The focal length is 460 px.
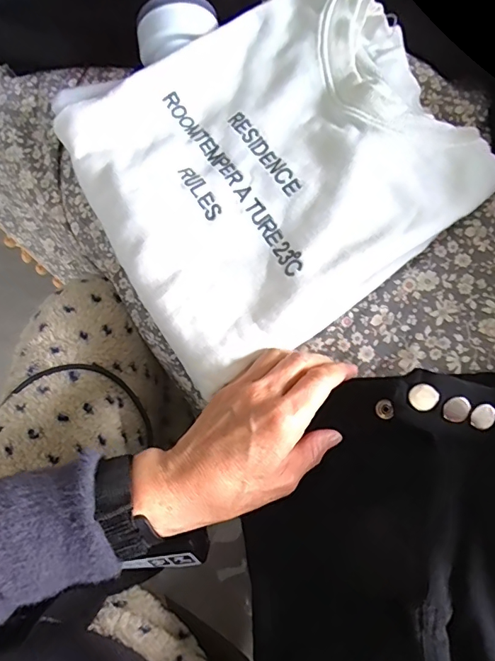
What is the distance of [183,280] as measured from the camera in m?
0.35

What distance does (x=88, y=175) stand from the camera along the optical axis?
1.286 feet

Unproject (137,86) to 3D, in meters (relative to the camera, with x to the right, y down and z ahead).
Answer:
(-0.094, -0.208, 0.399)

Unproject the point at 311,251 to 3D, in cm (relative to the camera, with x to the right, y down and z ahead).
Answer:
(4.7, -5.8, 34.0)

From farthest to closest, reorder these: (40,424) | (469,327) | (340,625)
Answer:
(40,424) > (469,327) > (340,625)

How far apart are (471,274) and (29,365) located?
1.235ft

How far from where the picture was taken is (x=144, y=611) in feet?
1.22

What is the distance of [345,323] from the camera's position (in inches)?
13.98

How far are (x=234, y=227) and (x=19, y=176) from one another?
0.28 meters

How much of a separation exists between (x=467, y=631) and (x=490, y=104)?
0.43m

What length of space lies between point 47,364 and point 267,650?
29.1cm

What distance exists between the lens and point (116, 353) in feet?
1.36

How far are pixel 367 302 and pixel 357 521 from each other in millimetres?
161

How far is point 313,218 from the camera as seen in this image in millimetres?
349

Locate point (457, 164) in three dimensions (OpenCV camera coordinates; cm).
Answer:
(15.7, -12.4, 35.4)

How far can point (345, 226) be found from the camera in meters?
0.34

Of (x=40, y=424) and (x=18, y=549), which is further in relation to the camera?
(x=40, y=424)

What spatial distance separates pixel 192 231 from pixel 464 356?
221 mm

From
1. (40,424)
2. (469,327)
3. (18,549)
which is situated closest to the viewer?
(18,549)

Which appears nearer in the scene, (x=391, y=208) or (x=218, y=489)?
(x=218, y=489)

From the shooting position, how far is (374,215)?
34.0 centimetres

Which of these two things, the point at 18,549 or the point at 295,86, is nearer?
the point at 18,549

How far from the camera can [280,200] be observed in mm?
361
